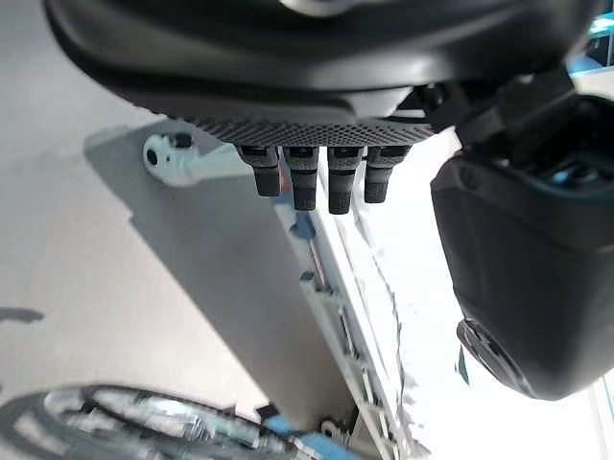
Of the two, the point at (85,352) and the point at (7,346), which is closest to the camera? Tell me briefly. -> The point at (7,346), by the look of it.
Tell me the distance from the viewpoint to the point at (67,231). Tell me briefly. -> It's roughly 540 mm from the lens.
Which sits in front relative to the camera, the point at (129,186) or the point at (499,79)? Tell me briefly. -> The point at (499,79) sits closer.
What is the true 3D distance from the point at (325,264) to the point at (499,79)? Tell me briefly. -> I get 345 mm.
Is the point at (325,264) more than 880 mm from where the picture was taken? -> No
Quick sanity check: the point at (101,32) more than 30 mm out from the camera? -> Yes
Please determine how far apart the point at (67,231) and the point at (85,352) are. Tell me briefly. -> ~234 mm
